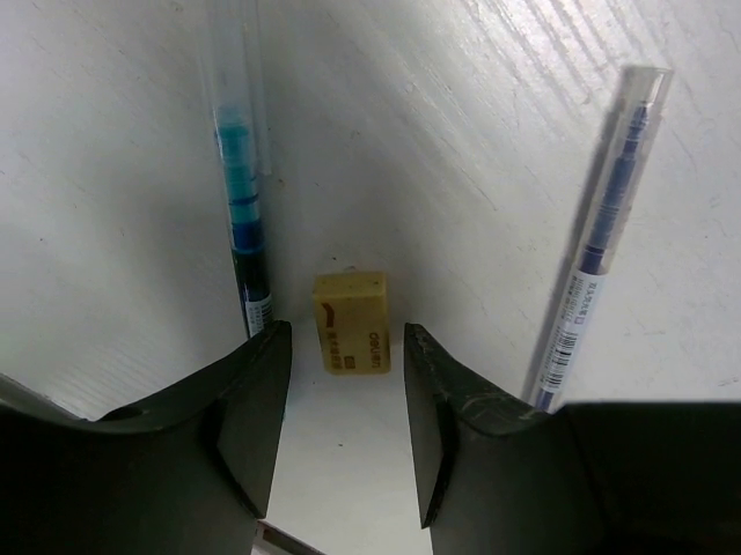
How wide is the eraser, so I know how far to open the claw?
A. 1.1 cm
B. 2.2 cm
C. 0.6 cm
B
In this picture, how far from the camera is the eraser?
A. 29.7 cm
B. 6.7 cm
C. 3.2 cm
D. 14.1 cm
D
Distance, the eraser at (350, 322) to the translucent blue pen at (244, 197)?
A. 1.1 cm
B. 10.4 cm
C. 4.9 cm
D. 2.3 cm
C
